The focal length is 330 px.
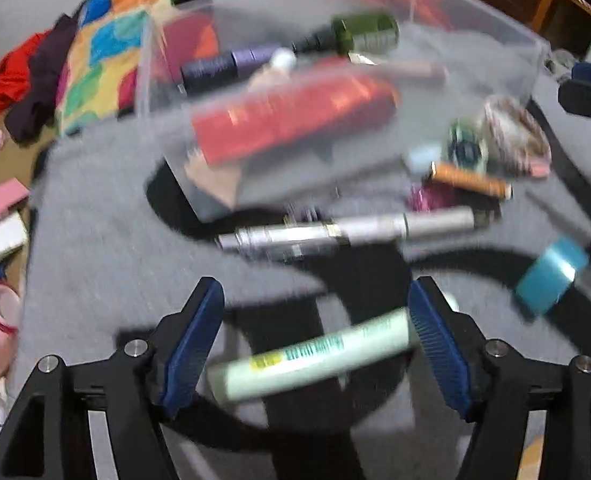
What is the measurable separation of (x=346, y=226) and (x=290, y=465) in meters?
0.11

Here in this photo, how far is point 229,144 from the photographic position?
0.14 m

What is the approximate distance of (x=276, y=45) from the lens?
0.814 ft

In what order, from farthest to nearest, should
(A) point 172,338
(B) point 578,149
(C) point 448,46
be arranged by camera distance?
1. (C) point 448,46
2. (B) point 578,149
3. (A) point 172,338

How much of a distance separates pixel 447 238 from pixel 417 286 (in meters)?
0.07

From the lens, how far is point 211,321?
104 mm

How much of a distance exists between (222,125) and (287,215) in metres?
0.06

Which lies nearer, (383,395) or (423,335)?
(423,335)

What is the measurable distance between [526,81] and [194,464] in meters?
0.30

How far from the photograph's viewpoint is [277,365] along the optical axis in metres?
0.12

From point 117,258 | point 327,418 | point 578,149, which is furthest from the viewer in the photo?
point 578,149

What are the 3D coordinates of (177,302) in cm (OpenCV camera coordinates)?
(-5.8, 3.2, 15.3)

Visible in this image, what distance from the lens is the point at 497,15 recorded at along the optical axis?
0.565 feet

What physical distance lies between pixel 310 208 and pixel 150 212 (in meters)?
0.10

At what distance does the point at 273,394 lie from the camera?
0.417 ft

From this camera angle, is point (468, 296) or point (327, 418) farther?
point (468, 296)

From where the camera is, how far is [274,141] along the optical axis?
15.0 centimetres

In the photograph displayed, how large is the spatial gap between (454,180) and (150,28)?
0.738 ft

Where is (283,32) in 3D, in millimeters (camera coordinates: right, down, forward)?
(-13, -177, 243)

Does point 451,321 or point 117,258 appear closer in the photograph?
point 451,321

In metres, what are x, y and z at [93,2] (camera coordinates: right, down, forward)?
(-0.462, -0.493, 0.476)

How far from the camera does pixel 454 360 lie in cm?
7.3

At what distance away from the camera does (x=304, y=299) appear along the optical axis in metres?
0.15
